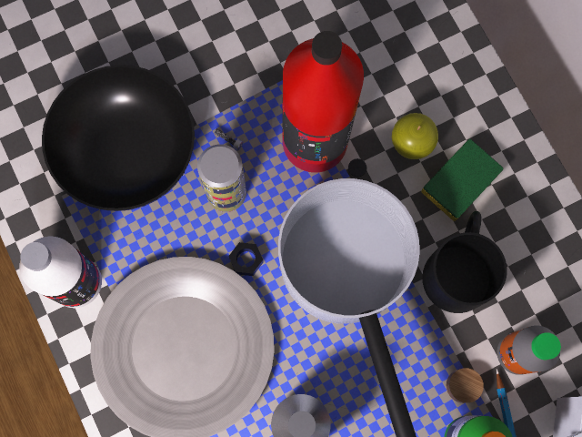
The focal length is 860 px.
Depth reading at the point at x=320, y=367?
[A] 499mm
[B] 104mm
[C] 1094mm
[D] 227mm
[C] 1094mm
As seen in the photo, which lies farther from the camera: the bottle at pixel x=529, y=350 or the coin at pixel x=357, y=167?
[A] the bottle
[B] the coin
[B] the coin
Report the point-to-point distance between the nut at pixel x=238, y=251 and the point at x=333, y=242.
[A] 473mm
[B] 124mm
[C] 243mm
[B] 124mm
Quick sanity check: the pot at pixel x=353, y=267 more than 2000mm out from the camera?
[A] No
[B] Yes
[A] No
Let me know the depth of the point at x=333, y=242.
[A] 1743mm
[B] 1126mm
[C] 469mm
[D] 727mm
[B] 1126mm
Let me know the depth of the nut at pixel x=238, y=251.
[A] 731mm
[B] 1105mm
[B] 1105mm
What's the extra depth of the point at x=361, y=133 beyond the point at x=370, y=337?
[A] 158mm
[B] 111mm
[C] 78mm
[D] 225mm
[A] 158mm
